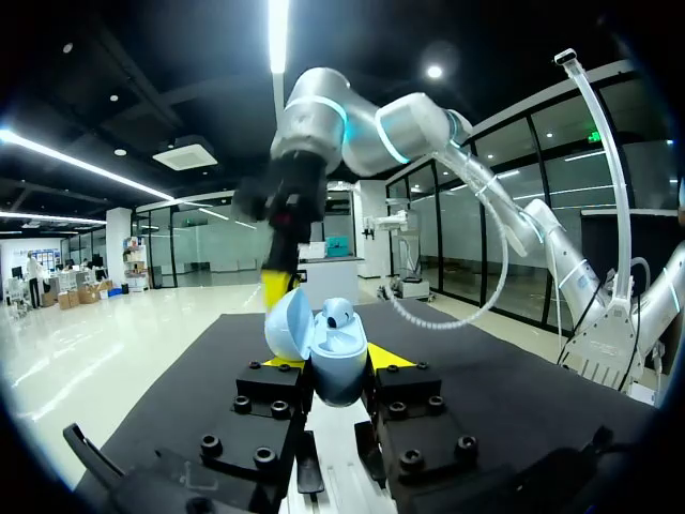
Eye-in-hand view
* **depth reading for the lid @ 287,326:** 9 centimeters
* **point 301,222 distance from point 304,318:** 15 centimeters
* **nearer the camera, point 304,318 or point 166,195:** point 304,318
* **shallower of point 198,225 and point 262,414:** point 262,414
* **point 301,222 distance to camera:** 23 centimeters
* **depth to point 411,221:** 332 centimeters
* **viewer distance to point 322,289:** 259 centimeters
